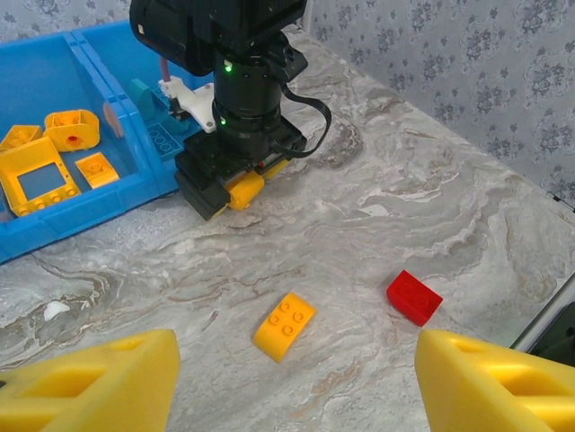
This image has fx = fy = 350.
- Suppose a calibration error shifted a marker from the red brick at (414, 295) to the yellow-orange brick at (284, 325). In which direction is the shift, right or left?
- left
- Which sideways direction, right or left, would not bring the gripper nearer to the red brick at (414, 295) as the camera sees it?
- left
